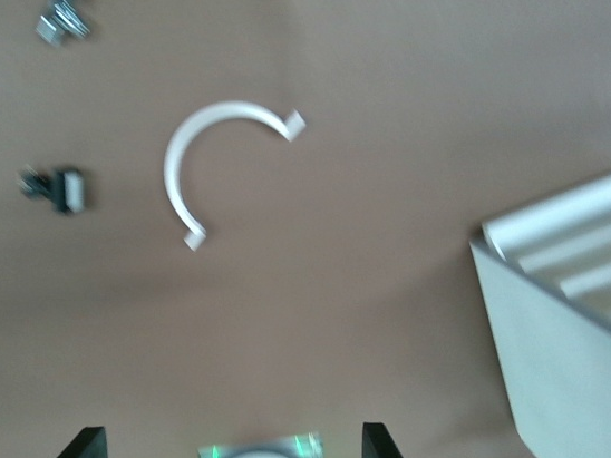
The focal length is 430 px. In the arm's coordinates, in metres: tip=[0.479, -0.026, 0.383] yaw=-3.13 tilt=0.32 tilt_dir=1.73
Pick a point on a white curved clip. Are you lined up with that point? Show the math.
White curved clip: at (220, 111)
Where the gripper would land: (239, 194)
Gap right in the picture ≈ -0.018 m
Gap up in the picture ≈ 0.094 m
Picture right, in the arm's axes = (cos(yaw), sin(yaw)) = (cos(-3.13), sin(-3.13)) = (-1.000, -0.012)
Picture up, in the arm's axes = (-sin(yaw), cos(yaw)) = (0.012, -1.000)
Move = gap right · picture right + gap up · picture up = -0.018 · (-1.000, -0.012) + 0.094 · (0.012, -1.000) = (0.019, -0.094) m
Target = tip + move = (0.479, -0.026) + (0.019, -0.094) = (0.498, -0.120) m
Distance to move = √(0.019² + (-0.094)²) = 0.096 m
Lined up (within 0.02 m)? 0.096 ≥ 0.02, so no
